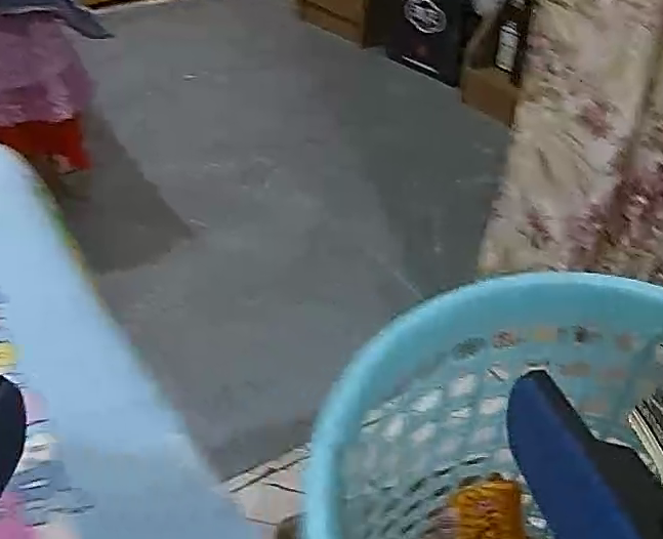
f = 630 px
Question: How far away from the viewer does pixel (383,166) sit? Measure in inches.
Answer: Looks like 54.2 in.

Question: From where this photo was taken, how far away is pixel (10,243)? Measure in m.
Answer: Around 0.310 m.

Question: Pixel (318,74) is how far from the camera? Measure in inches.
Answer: Pixel (318,74) sits about 69.0 in away.

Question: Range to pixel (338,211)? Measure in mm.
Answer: Roughly 1240 mm from the viewpoint.

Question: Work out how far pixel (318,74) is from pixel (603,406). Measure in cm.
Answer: I'd say 157.0 cm.

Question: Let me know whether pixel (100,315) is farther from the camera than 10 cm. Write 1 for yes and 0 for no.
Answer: 1

